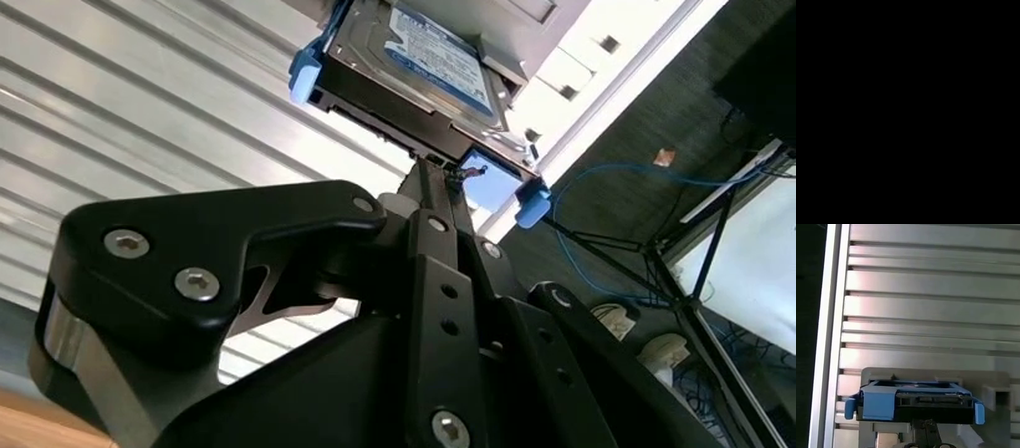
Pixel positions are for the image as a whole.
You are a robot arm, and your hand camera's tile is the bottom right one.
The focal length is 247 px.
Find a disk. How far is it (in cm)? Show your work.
Location: (916, 402)
Edges: (845, 399), (983, 403)
Size in the image = sqrt((983 - 845)^2 + (403 - 399)^2) = 138 px
Real size: about 11.3 cm
Depth = focal length * real size / size in the image = 247 * 11.3 / 138 = 20.2 cm
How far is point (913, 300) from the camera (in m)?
0.374
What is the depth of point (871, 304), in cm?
37.4
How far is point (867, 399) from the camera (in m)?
0.206
